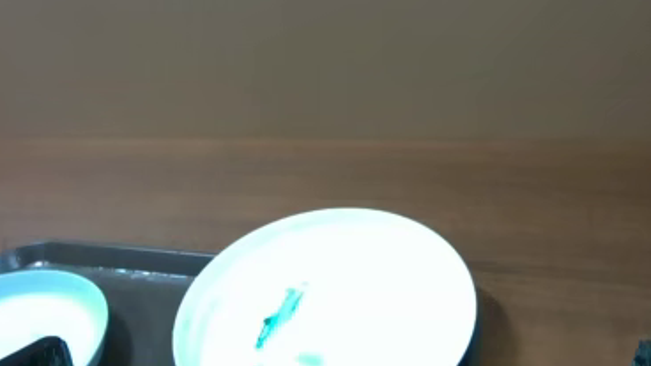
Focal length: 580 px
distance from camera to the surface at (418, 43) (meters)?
About 0.58m.
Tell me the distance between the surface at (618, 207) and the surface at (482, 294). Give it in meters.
About 0.16m.
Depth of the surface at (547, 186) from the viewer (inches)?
About 20in.
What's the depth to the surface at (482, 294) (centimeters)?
About 39cm.
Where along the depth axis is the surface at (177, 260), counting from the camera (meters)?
About 0.46m.
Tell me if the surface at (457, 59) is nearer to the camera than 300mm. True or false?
False.
